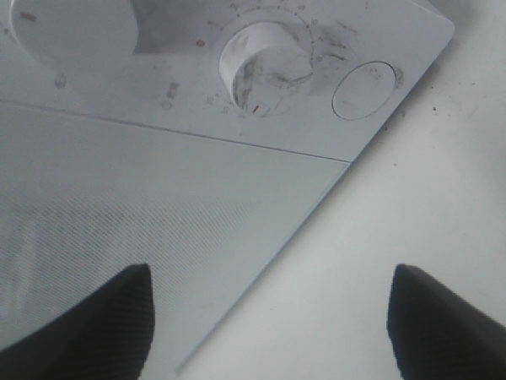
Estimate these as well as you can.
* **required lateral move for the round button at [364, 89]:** right
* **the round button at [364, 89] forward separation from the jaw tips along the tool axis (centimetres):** 11.7
